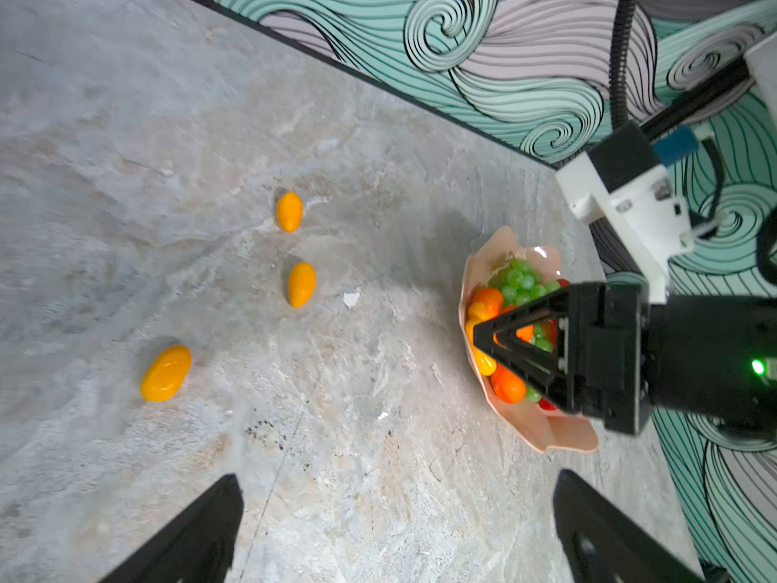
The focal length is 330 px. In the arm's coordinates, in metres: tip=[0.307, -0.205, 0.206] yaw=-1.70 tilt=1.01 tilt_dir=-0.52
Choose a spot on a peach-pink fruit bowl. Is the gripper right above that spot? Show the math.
Peach-pink fruit bowl: pixel (565, 440)
Where the gripper would land: (266, 468)
Error right in the image ≈ 0.293 m
Error up in the image ≈ 0.023 m
Image right, in the arm's axes = (cos(yaw), sin(yaw)) = (cos(-1.70), sin(-1.70)) = (-0.129, -0.992)
Image up, in the arm's axes = (-sin(yaw), cos(yaw)) = (0.992, -0.129)
Move = error right × image right + error up × image up = 0.293 × (-0.129, -0.992) + 0.023 × (0.992, -0.129) = (-0.015, -0.294) m
New position = tip + move = (0.307, -0.205) + (-0.015, -0.294) = (0.292, -0.499) m
Distance to move = √((-0.015)² + (-0.294)²) = 0.294 m
Lined up (within 0.02 m)? 0.294 ≥ 0.02, so no
